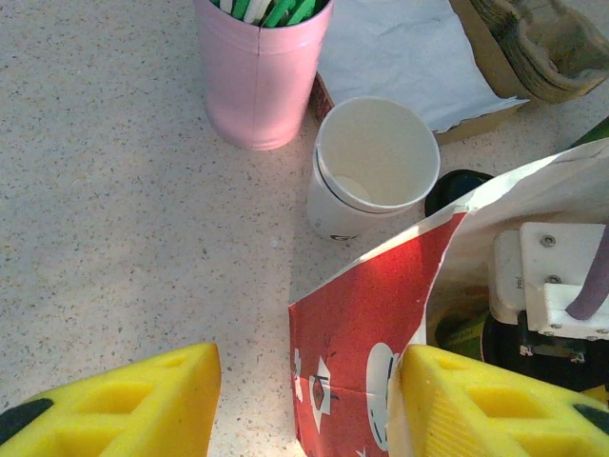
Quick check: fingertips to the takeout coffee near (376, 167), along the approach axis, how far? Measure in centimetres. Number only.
24.5
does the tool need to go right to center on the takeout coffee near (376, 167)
Yes
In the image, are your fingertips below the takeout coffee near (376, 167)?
Yes
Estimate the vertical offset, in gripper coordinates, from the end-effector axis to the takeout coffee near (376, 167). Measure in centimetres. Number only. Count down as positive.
2.7
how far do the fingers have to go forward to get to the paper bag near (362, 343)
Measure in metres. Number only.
0.024
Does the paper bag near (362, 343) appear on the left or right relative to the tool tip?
right
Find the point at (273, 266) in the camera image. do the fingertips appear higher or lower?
Lower
